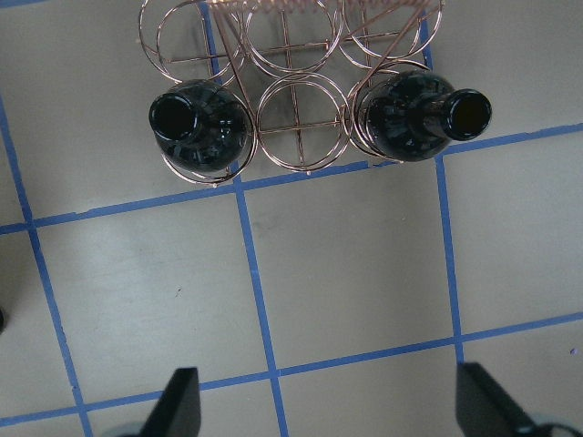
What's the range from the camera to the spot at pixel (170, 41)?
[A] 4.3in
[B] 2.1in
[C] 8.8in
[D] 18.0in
D
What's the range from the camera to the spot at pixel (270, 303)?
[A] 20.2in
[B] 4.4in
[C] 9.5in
A
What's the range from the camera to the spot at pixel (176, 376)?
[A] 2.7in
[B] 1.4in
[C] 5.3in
C
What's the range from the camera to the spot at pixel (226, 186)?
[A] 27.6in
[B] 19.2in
B
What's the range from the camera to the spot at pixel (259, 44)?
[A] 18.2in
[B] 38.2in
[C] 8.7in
A
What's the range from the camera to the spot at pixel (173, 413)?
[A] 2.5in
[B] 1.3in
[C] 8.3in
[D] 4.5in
D
